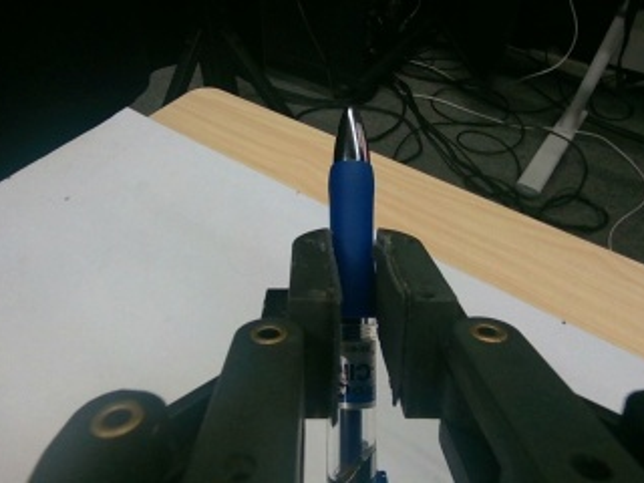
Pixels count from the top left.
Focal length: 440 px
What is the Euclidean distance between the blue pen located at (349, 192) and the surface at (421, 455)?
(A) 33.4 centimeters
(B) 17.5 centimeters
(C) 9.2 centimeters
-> (B) 17.5 centimeters
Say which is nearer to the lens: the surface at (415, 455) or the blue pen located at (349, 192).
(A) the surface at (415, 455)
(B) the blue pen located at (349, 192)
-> (B) the blue pen located at (349, 192)
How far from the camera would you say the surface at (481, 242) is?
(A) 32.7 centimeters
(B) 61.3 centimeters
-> (A) 32.7 centimeters
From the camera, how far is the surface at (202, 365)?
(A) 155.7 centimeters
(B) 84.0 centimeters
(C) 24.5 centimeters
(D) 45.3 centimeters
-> (C) 24.5 centimeters
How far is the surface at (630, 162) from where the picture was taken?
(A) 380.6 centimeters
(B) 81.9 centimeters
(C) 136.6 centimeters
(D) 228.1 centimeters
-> (C) 136.6 centimeters
